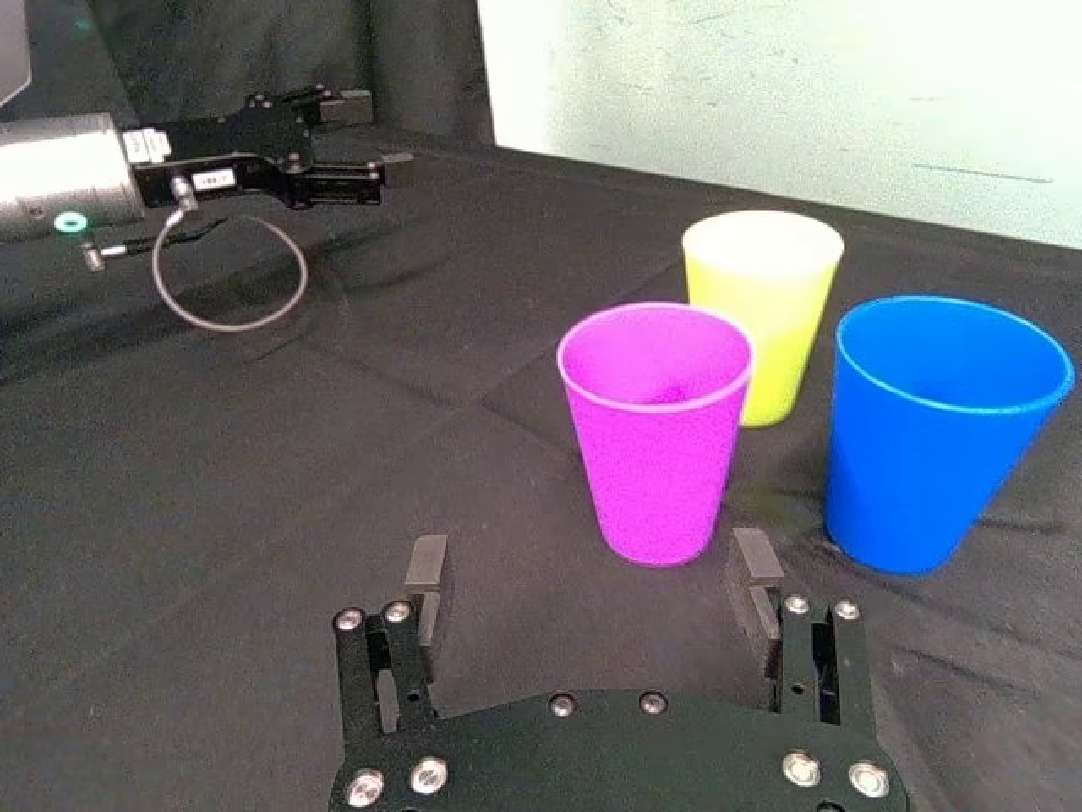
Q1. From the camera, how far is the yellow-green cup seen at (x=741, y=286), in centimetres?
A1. Roughly 25.4 cm.

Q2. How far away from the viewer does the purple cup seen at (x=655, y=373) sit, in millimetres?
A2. 253 mm.

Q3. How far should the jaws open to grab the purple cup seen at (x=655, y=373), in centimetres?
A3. I'd say 5.4 cm.

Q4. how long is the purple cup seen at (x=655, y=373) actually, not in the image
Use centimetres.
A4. I'd put the purple cup seen at (x=655, y=373) at 9.3 cm.

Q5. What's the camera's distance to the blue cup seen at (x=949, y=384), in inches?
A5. About 9.2 in.

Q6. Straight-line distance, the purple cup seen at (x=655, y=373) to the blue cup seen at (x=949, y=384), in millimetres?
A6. Around 103 mm.

